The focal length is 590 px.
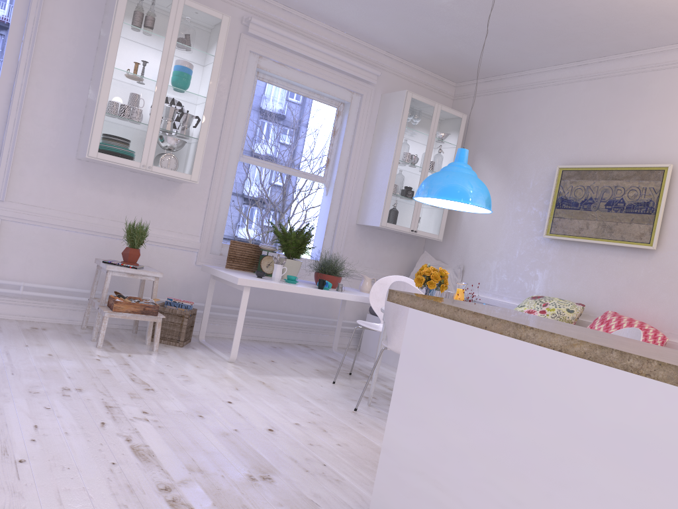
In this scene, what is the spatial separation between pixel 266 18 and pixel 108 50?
154 cm

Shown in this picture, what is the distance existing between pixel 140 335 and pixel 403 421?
121 inches

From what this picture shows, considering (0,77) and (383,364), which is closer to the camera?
(0,77)

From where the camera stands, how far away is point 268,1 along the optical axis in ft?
16.4

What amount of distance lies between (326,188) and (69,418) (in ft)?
12.0

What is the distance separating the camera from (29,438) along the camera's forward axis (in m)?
2.27

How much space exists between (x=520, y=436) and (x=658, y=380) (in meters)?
0.42

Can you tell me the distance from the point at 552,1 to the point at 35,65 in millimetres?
3672

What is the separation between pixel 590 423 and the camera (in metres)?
1.46

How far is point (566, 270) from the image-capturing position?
16.1ft

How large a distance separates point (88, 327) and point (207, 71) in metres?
2.14

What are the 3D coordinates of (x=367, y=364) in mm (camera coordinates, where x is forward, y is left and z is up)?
(5224, -250, -975)

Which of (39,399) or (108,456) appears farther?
(39,399)

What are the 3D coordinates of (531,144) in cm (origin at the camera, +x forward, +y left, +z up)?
(540, -177, 101)

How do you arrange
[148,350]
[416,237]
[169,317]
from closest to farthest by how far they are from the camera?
1. [148,350]
2. [169,317]
3. [416,237]

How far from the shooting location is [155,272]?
4.23m

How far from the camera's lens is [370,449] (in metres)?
2.94

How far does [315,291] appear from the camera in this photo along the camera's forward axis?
14.7 feet

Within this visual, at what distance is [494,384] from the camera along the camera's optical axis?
5.64 ft

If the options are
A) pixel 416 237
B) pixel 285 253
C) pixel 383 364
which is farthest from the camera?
pixel 416 237

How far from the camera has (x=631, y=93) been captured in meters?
4.67

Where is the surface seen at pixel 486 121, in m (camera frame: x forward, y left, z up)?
(5.90, -1.49, 1.34)

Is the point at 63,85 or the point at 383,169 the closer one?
the point at 63,85
